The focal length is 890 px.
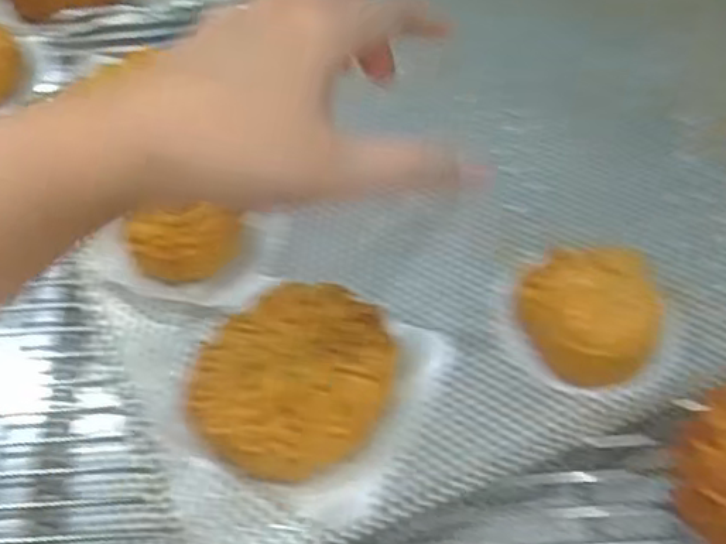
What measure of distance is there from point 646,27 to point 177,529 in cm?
39.3

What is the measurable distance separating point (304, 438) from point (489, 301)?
0.115m

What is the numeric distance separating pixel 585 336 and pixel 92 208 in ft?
0.737

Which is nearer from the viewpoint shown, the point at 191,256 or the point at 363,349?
the point at 363,349

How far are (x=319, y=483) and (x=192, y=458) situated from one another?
0.054 meters

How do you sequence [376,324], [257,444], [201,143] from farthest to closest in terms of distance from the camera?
1. [376,324]
2. [257,444]
3. [201,143]

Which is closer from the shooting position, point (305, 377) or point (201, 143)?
point (201, 143)

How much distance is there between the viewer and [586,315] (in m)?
0.390

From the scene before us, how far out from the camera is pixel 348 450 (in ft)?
1.182

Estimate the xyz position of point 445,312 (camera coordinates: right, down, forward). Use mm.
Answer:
(37, 18, 412)

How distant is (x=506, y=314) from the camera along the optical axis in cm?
41.0

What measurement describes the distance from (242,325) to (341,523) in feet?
0.296

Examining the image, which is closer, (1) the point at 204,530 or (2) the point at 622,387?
(1) the point at 204,530

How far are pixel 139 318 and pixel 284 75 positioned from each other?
0.166 m

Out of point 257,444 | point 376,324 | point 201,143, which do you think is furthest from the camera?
point 376,324

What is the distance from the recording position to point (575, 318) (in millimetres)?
392

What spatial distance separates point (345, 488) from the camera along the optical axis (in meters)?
0.356

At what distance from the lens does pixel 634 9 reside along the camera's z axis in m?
0.546

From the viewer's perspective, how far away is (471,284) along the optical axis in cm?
41.9

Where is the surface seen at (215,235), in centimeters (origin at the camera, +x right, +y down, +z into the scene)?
(-7.0, -1.7, 41.7)

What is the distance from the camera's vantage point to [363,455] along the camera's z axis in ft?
1.197

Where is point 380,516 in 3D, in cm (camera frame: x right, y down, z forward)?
(0.6, 9.3, 34.7)

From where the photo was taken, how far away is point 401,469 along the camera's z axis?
36.2 cm
